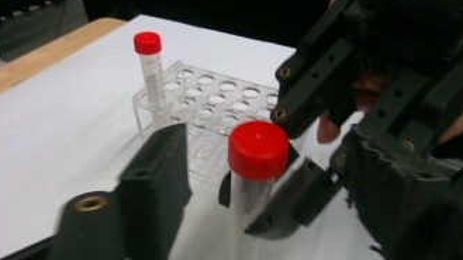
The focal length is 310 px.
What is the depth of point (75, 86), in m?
0.407
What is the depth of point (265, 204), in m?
0.123
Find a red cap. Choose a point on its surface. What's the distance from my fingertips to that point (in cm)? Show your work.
Where the fingertips would meet: pixel (265, 157), depth ~ 11.4 cm
Red cap: pixel (258, 141), depth ~ 10.6 cm
Forward = object depth - fingertip depth = 10.6 - 11.4 = -0.8 cm
Right of the fingertips ~ -0.3 cm
Down from the fingertips ~ -0.6 cm
Distance = sqrt(forward**2 + right**2 + down**2) = sqrt((-0.8)**2 + (-0.3)**2 + (-0.6)**2) = 1.0 cm
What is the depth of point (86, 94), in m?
0.394
